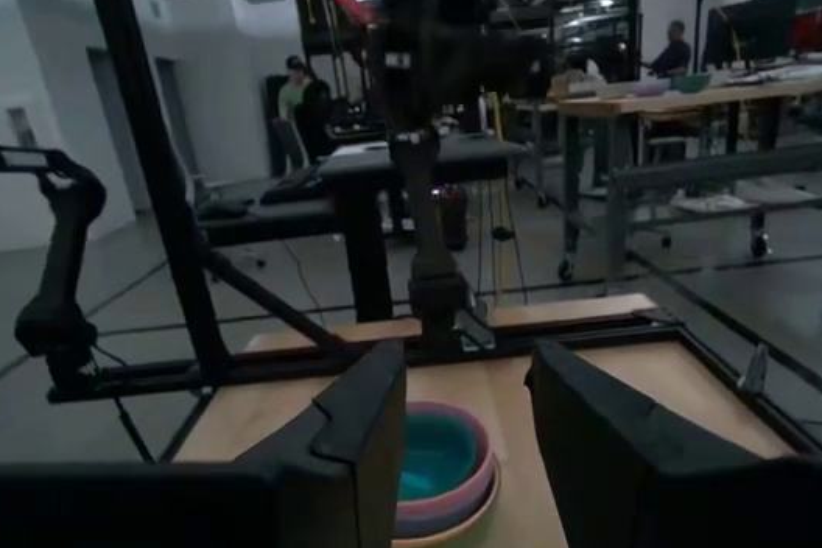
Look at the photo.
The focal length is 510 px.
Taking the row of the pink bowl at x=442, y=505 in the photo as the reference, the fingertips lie above it.
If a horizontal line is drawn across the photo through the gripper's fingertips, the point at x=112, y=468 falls below it.
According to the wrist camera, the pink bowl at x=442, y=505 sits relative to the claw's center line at 0.26 meters down.
